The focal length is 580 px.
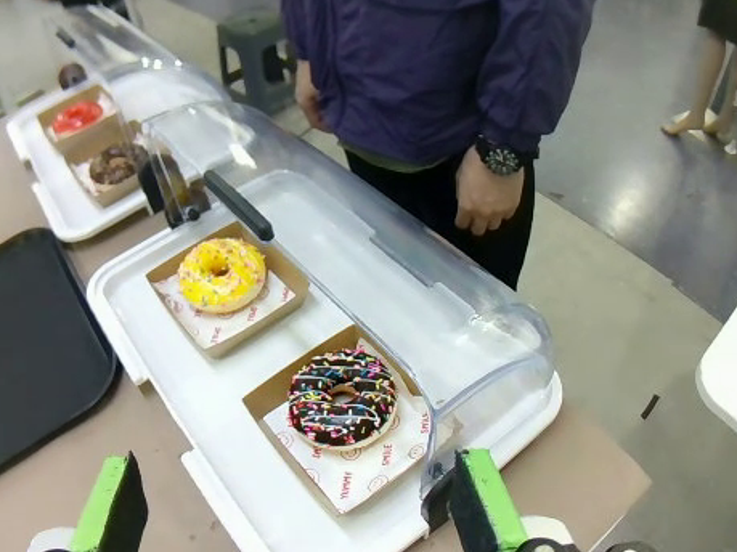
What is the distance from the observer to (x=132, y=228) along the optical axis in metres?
0.72

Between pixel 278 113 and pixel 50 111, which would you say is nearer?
pixel 50 111

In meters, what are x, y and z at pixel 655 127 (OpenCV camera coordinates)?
(1.254, -0.642, 2.268)

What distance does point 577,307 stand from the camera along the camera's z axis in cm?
163.3

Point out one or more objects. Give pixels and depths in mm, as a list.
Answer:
- black tray (5,350): 590 mm
- red donut (79,117): 870 mm

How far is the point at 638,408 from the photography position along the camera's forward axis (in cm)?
139.3

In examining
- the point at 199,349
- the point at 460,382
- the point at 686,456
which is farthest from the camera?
the point at 686,456

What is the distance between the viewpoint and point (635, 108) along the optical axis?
237.1 centimetres

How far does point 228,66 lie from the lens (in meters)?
2.60

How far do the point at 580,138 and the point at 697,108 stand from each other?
0.55m

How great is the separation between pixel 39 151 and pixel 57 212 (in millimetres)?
227

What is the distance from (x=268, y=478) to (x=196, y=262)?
0.832 ft

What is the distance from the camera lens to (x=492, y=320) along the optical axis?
395 millimetres

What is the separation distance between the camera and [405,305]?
1.951ft

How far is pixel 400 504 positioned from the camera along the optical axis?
0.45m

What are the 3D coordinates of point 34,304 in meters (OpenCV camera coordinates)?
(-0.412, 0.034, 0.638)

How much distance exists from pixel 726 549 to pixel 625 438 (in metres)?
0.40
